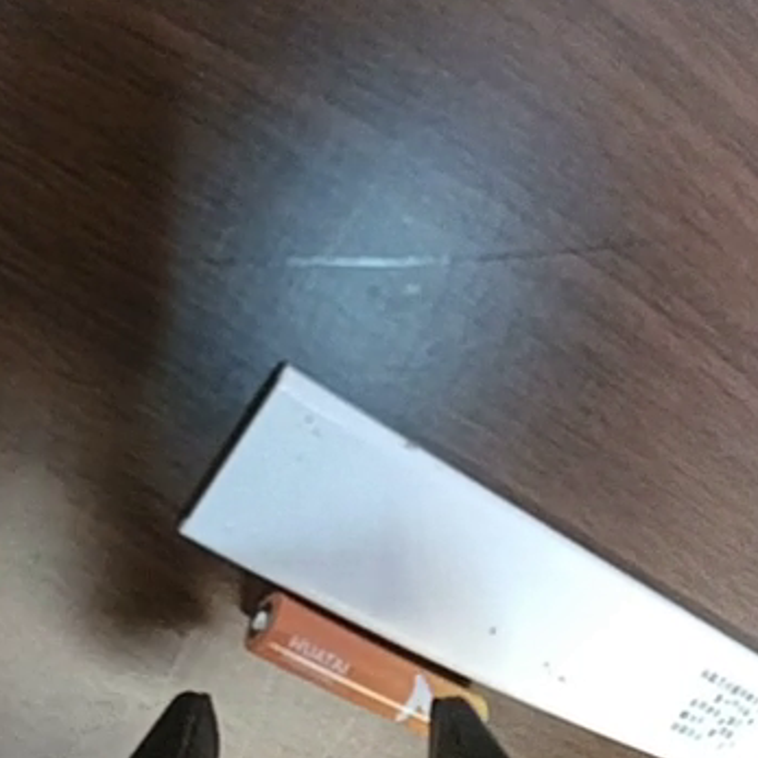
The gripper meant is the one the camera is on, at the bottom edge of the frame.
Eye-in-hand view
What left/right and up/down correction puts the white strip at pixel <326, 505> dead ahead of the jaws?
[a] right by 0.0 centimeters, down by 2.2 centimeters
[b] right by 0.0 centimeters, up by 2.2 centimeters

b

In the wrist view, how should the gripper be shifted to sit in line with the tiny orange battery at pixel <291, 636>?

left by 0.5 centimeters, up by 0.6 centimeters

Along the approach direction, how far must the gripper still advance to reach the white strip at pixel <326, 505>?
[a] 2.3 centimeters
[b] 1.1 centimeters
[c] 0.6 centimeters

a

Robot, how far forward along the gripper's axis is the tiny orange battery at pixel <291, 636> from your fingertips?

1.2 centimeters

